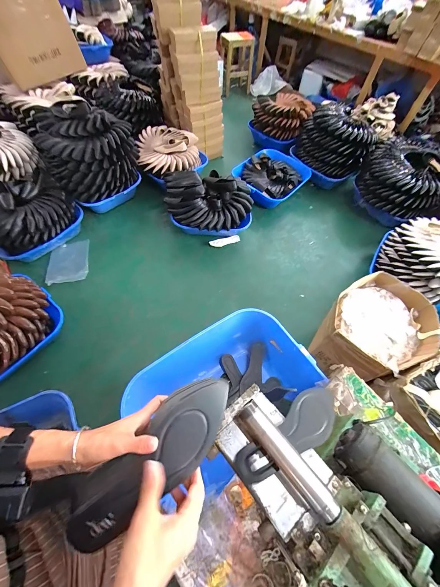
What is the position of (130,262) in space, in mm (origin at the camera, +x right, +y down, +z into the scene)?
(-693, -242, 1837)

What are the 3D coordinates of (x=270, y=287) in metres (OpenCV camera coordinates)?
(0.349, -0.041, 1.644)

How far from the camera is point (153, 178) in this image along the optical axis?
1.855 m

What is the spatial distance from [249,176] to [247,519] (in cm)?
198.6

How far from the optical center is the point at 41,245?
1528mm

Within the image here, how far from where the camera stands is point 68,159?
1.504 metres

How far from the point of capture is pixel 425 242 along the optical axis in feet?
4.115

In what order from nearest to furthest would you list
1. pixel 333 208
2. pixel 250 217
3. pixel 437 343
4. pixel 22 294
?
pixel 437 343, pixel 22 294, pixel 250 217, pixel 333 208

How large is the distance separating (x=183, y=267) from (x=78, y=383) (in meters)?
0.993

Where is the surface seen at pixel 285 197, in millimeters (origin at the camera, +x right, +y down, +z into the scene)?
(504, -742, 1842)

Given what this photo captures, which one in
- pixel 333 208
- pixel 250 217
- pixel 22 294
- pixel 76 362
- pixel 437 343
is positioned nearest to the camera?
pixel 437 343

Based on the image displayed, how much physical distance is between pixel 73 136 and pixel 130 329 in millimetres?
1278

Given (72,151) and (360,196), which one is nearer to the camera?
(72,151)

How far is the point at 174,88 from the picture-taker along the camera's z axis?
178.5 cm

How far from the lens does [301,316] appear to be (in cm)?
158.6

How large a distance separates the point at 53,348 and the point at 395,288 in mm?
1862

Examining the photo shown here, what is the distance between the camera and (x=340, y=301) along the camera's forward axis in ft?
3.710

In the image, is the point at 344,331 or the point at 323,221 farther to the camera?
the point at 323,221

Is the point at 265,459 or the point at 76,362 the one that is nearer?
the point at 265,459

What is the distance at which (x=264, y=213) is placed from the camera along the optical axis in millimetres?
1887

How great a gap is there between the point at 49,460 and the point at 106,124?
1828mm

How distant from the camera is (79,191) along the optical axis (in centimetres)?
172.9

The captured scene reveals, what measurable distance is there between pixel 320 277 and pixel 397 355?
73.6 centimetres
